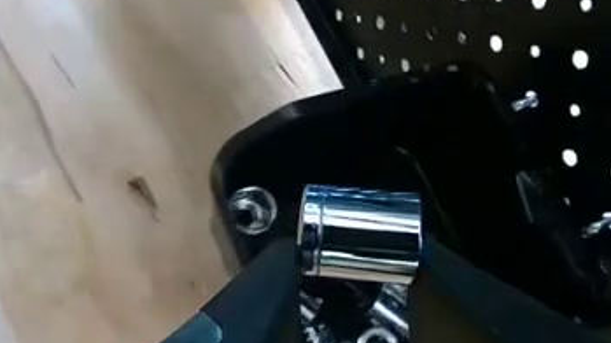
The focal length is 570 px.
required jaw opening for the small silver cylinder (centimeters)	2.2
less depth (the small silver cylinder vs the black tray)	small silver cylinder
